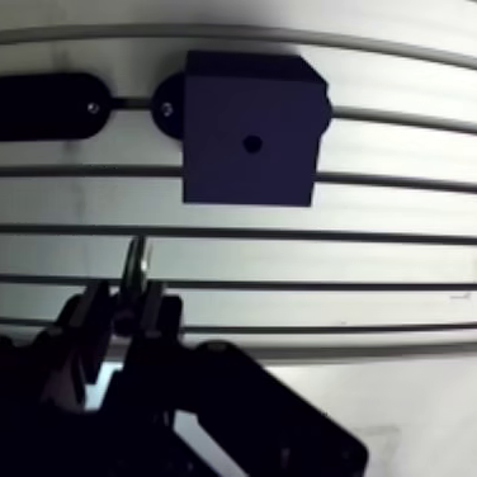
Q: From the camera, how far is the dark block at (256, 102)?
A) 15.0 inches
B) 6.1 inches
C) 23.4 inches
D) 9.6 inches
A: D)
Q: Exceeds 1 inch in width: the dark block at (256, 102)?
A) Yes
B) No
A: A)
